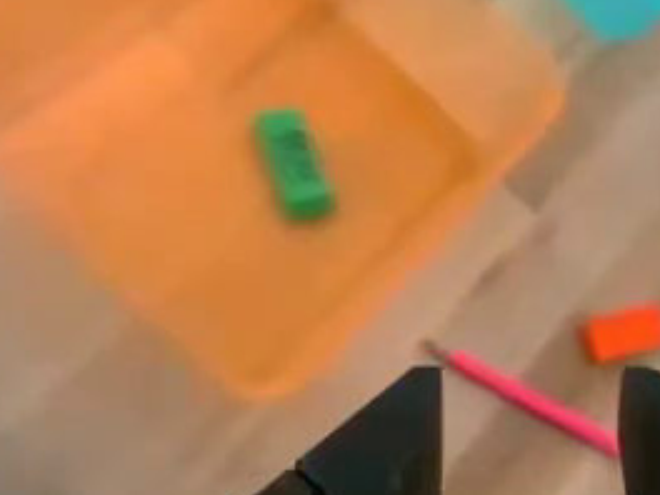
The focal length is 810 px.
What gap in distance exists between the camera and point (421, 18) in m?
0.373

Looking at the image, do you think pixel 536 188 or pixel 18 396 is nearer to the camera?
pixel 18 396

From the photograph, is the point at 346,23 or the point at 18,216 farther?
the point at 346,23

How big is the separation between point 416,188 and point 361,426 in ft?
0.970

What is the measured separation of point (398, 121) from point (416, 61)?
0.031 meters

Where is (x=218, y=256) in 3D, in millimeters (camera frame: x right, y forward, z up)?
(-44, 346, -4)

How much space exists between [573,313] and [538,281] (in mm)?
23

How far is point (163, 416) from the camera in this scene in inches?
12.67

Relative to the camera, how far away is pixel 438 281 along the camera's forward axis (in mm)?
362

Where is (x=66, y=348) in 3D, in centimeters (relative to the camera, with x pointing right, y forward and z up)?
(-9.6, 32.3, -3.8)

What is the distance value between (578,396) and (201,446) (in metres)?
0.166

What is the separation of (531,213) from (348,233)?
0.091 meters

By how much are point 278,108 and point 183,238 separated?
7.4cm

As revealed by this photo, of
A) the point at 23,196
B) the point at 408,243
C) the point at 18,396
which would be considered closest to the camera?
the point at 18,396

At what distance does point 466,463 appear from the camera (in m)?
0.337

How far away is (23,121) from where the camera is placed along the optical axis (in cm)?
34.8

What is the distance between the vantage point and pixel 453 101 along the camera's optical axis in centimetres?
38.5

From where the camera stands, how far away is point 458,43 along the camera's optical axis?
1.193 ft

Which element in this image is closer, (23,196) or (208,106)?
(23,196)

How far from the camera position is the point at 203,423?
1.061ft

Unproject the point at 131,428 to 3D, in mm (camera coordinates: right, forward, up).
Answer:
(-72, 318, -68)

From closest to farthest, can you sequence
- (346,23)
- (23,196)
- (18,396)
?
(18,396)
(23,196)
(346,23)

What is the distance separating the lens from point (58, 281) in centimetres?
33.1
